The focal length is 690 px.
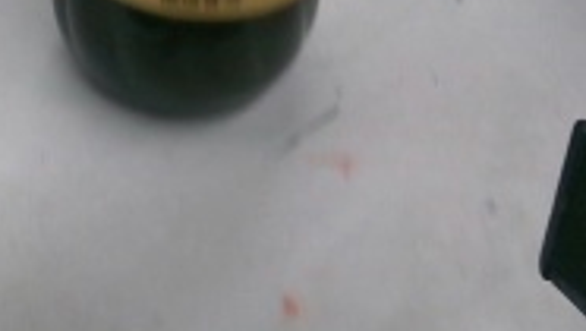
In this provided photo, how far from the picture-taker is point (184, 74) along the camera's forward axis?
0.153 meters

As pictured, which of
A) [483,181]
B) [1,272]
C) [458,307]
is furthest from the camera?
[483,181]

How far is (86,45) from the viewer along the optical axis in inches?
6.10

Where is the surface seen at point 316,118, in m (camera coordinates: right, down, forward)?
(0.005, -0.012, 0.182)

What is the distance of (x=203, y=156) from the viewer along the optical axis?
16.6cm

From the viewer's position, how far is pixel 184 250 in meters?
0.147

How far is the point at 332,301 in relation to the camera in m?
0.148

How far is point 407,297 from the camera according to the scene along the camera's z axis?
6.00 inches

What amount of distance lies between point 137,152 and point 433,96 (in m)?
0.085

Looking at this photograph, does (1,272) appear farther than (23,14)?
No

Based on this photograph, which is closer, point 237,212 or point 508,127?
point 237,212

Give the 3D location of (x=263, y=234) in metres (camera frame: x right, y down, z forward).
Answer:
(-0.007, 0.016, 0.155)

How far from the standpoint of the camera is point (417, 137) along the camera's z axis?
0.186m

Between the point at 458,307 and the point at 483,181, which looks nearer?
the point at 458,307

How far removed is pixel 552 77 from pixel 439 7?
0.129 feet

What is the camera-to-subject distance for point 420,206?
171 mm

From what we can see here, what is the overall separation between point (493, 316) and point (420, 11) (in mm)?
105

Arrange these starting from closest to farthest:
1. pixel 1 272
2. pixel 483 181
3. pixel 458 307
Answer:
1. pixel 1 272
2. pixel 458 307
3. pixel 483 181

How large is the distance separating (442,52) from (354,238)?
77 millimetres

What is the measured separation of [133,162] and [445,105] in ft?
0.288

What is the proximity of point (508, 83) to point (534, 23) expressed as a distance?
1.30 inches

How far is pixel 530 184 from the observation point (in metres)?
0.183

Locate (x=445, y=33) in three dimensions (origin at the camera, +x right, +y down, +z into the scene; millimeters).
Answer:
(44, -39, 218)
